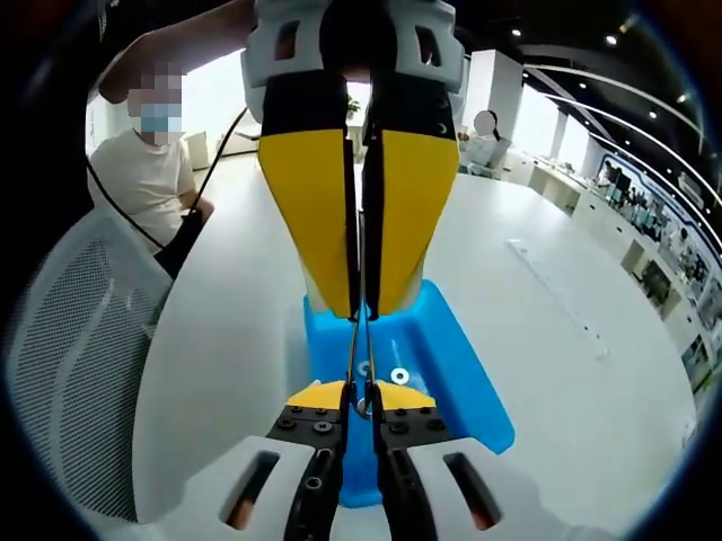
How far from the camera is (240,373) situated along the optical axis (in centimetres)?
18.3

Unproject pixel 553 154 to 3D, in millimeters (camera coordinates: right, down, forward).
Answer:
(3743, -2396, 3154)

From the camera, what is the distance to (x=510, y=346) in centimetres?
22.9

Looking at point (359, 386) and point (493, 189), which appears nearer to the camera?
point (359, 386)

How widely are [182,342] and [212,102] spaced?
4547mm

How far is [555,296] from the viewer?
0.985 feet

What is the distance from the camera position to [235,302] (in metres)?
0.245

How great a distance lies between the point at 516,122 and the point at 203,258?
466.5 cm

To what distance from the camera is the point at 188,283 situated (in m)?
0.257

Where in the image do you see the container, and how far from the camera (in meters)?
(451, 373), 0.183 meters

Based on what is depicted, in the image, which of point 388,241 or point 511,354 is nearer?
point 388,241

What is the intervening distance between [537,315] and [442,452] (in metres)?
0.309

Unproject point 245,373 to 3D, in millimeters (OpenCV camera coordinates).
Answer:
(-107, 89, 184)

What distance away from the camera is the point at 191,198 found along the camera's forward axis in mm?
745

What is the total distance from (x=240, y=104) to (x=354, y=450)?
4.595 m

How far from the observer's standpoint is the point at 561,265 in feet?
1.237

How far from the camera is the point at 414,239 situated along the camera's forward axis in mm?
56

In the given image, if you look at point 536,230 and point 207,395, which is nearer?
point 207,395

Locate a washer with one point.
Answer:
(398, 375)
